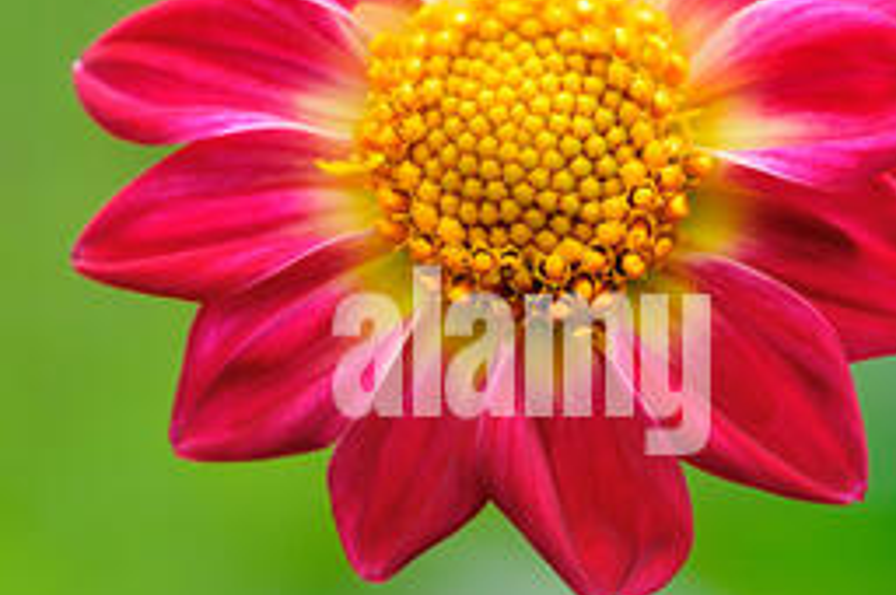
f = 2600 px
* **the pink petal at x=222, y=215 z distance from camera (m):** 0.198
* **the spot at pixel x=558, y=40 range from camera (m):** 0.197
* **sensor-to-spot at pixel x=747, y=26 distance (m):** 0.194
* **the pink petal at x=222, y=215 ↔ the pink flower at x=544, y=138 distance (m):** 0.026
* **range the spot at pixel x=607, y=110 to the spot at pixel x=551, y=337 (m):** 0.018
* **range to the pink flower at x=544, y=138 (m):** 0.193
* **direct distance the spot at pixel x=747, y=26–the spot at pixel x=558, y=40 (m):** 0.014
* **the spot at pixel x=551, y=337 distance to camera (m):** 0.199
